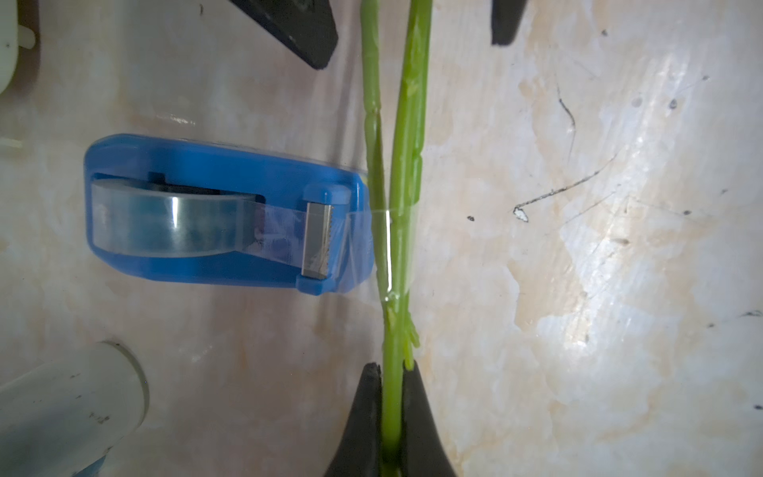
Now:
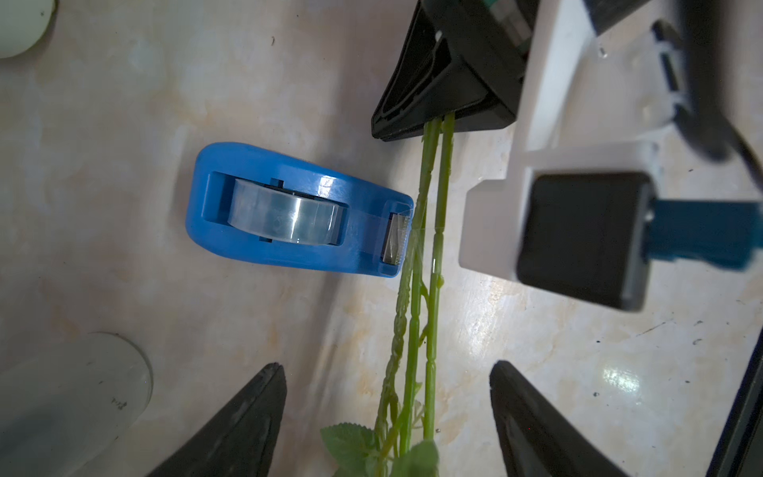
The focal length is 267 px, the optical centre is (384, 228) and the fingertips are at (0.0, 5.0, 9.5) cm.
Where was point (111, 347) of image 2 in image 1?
[103, 358]
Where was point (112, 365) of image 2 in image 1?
[97, 377]
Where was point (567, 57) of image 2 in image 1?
out of view
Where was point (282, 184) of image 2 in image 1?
[164, 178]
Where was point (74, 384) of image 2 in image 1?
[53, 398]
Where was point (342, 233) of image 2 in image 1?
[254, 237]
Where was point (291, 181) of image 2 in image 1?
[175, 172]
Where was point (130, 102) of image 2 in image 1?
[95, 115]
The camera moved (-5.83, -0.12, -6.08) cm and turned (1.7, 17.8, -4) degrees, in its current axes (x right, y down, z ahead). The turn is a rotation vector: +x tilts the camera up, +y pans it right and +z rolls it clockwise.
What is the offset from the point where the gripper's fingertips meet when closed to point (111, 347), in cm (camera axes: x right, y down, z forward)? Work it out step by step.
Match in image 1: (103, 358)
Lens distortion: small
Corrected for the turn = (103, 358) rotated by (-1.7, -17.8, 4) degrees = (-199, 414)
Parallax in x = -199 - 111 = -310 px
Pixels from centre = -199 - 384 = -583 px
Depth = (focal length * move right - pixels from centre * move ahead) / parallax = (267 * (-5.83) - (-583) * (-6.08)) / (-310) = (-1556.61 - 3544.64) / (-310) = -5101.25 / (-310) = 16.5 cm
Right of the camera: about -17.0 cm
Down from the camera: about 6.9 cm
From the fingertips = (right, down, depth) - fingertips = (-17.0, 6.9, 16.5) - (0.0, 5.0, 9.5) = (-17.0, 1.9, 7.0) cm
Would closing now pinch that exact spot? no
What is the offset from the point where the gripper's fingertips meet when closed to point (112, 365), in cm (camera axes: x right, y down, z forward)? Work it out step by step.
Match in image 1: (97, 377)
Lens distortion: small
Corrected for the turn = (97, 377) rotated by (-1.7, -17.8, 4) degrees = (-220, 448)
Parallax in x = -220 - 112 = -332 px
Pixels from centre = -220 - 384 = -604 px
Depth = (focal length * move right - pixels from centre * move ahead) / parallax = (267 * (-5.83) - (-604) * (-6.08)) / (-332) = (-1556.61 - 3672.32) / (-332) = -5228.93 / (-332) = 15.7 cm
Right of the camera: about -16.1 cm
Down from the camera: about 7.6 cm
From the fingertips = (right, down, depth) - fingertips = (-16.1, 7.6, 15.7) - (0.0, 5.0, 9.5) = (-16.1, 2.6, 6.2) cm
Would closing now pinch that exact spot? no
